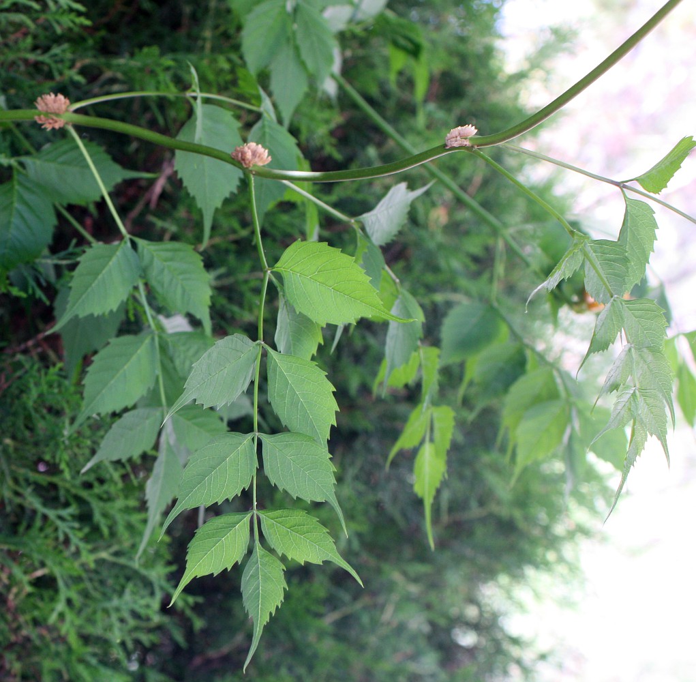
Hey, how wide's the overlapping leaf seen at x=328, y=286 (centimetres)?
3.0 cm

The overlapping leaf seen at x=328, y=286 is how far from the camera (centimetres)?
36.8 cm

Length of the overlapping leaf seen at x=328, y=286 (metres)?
0.058 m

